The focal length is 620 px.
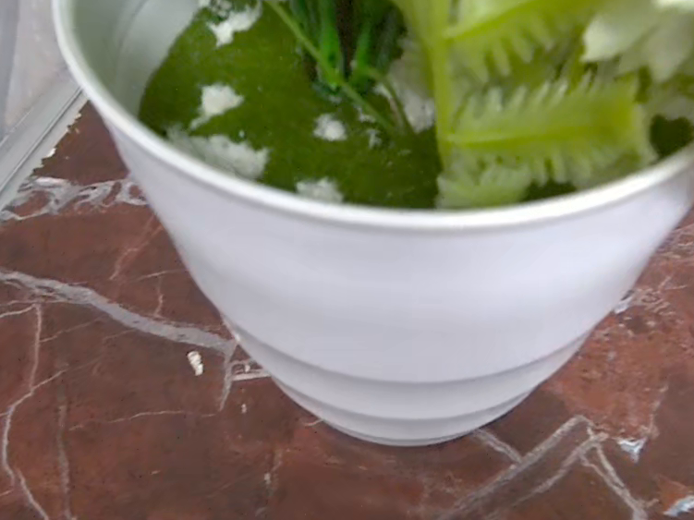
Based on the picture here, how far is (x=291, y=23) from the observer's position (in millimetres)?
149

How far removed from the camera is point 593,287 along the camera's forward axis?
0.10 metres

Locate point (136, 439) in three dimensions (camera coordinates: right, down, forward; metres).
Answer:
(-0.064, 0.052, 0.188)

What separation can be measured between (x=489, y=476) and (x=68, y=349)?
141 mm

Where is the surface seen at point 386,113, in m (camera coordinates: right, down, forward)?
(0.009, -0.029, 0.136)

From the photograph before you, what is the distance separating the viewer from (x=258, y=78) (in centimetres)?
14.4

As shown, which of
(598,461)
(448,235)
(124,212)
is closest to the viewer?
(448,235)

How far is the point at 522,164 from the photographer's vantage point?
0.310 ft

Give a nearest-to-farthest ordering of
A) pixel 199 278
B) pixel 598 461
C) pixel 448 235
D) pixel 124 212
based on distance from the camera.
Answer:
pixel 448 235 → pixel 199 278 → pixel 598 461 → pixel 124 212

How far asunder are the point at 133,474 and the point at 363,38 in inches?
5.19

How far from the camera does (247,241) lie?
0.306 feet

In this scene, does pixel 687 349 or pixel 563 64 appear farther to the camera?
pixel 687 349

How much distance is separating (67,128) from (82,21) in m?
0.17

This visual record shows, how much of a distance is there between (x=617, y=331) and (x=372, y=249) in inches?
5.80

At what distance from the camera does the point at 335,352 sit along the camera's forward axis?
114mm

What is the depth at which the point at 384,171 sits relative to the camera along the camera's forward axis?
0.406ft

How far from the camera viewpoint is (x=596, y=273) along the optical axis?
0.317 feet

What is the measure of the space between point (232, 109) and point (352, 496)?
103mm

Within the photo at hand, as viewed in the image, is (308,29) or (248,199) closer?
(248,199)

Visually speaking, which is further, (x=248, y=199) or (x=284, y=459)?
(x=284, y=459)

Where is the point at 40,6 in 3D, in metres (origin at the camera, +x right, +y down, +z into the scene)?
(-0.165, -0.127, 0.359)

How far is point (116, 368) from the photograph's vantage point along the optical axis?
0.20 m

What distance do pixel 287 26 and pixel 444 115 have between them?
74 mm
